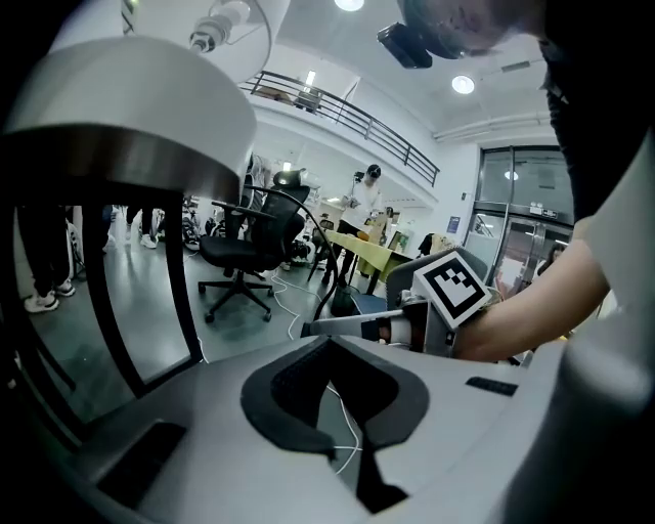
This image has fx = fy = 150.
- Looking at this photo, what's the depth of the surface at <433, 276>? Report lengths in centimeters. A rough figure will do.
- It's 14 cm away.
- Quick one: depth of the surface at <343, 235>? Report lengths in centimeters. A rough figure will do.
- 147 cm from the camera.
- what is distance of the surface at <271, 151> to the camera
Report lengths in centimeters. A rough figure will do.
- 352 cm or so.
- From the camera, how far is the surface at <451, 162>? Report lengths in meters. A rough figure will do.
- It's 3.34 m away.
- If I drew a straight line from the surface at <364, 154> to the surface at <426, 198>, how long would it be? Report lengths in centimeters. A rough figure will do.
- Around 219 cm.
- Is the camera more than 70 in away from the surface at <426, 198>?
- Yep
